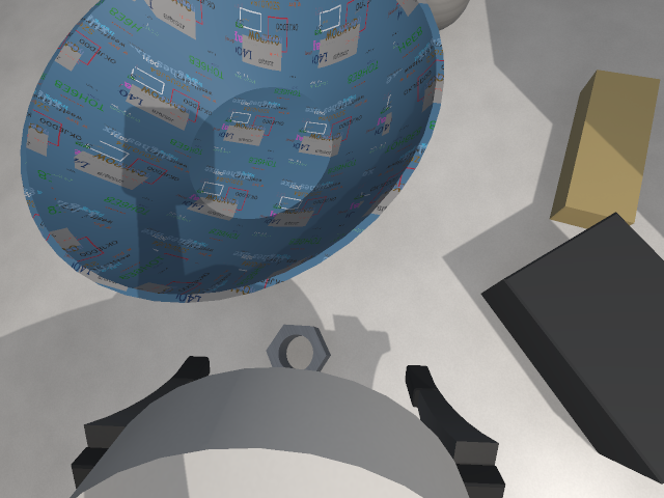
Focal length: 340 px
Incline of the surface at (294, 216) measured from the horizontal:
40 degrees
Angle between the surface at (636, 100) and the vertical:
90 degrees
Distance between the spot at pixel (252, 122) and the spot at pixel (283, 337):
13.6 centimeters
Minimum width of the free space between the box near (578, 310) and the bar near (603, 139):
0.8 centimeters
